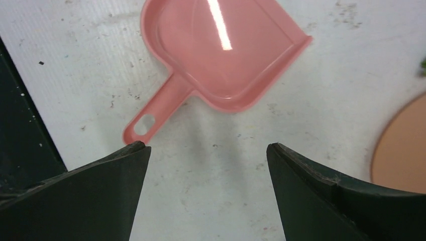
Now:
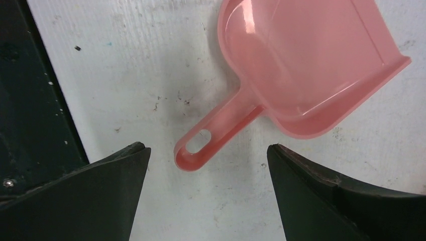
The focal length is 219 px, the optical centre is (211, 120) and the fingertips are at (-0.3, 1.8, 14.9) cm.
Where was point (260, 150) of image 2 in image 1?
[208, 132]
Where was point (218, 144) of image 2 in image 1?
[161, 124]
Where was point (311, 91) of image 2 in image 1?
[239, 73]
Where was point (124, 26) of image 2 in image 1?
[76, 41]
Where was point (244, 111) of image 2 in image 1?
[179, 96]
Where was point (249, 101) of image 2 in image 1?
[181, 87]
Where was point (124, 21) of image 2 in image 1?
[76, 37]
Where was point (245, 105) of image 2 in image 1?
[178, 90]
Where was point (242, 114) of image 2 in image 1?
[177, 99]
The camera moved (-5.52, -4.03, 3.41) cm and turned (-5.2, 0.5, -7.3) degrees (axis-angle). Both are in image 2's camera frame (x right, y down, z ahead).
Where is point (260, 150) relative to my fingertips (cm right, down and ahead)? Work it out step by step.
Same point in image 1: (208, 132)
Lens distortion: small
Corrected for the turn = (208, 132) rotated by (5.2, -0.5, 7.3) degrees = (206, 112)
Disparity in x = 206 - 260 = -54 px
Pixels from centre = 206 - 211 = -5 px
Depth = (focal length * move right - pixels from centre * move ahead) / disparity = (219 * (-5.52) - (-5) * 3.41) / (-54) = (-1208.88 - (-17.05)) / (-54) = -1191.83 / (-54) = 22.1 cm
Right of the camera = (x - centre x) * depth / focal length = (260 - 211) * 22.1 / 219 = 4.9 cm
Down from the camera = (y - centre y) * depth / focal length = (150 - 120) * 22.1 / 219 = 3.0 cm
From the fingertips = (right, down, depth) - fingertips = (4.9, 3.0, 22.1) - (-0.3, 1.8, 14.9) = (5.2, 1.2, 7.2) cm
Would closing now pinch that exact spot? no
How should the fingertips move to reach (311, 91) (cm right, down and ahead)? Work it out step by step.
Same point in image 1: (239, 73)
Lens distortion: small
Corrected for the turn = (239, 73) rotated by (5.2, -0.5, 7.3) degrees = (245, 56)
Disparity in x = 245 - 311 = -66 px
Pixels from centre = 245 - 211 = 34 px
Depth = (focal length * move right - pixels from centre * move ahead) / disparity = (219 * (-5.52) - 34 * 3.41) / (-66) = (-1208.88 - 115.94) / (-66) = -1324.82 / (-66) = 20.1 cm
Right of the camera = (x - centre x) * depth / focal length = (311 - 211) * 20.1 / 219 = 9.2 cm
Down from the camera = (y - centre y) * depth / focal length = (91 - 120) * 20.1 / 219 = -2.7 cm
From the fingertips = (right, down, depth) - fingertips = (9.2, -2.7, 20.1) - (-0.3, 1.8, 14.9) = (9.5, -4.5, 5.2) cm
Would closing now pinch that exact spot? no
